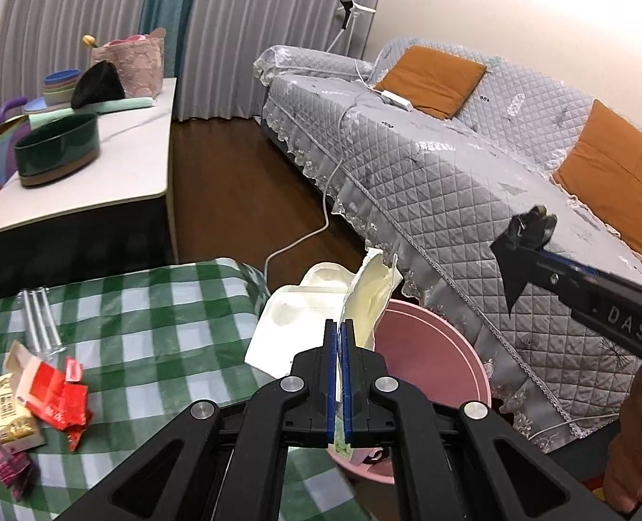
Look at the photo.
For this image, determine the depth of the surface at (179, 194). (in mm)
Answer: The depth is 1039 mm.
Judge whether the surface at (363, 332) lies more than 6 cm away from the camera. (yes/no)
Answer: yes
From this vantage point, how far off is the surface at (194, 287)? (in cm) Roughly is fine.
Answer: 30 cm, roughly.
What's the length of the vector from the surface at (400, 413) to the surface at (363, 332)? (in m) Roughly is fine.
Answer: Roughly 0.06 m.
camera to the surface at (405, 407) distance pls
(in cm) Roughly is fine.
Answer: Somewhere near 7 cm.
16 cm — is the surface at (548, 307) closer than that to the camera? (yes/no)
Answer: no
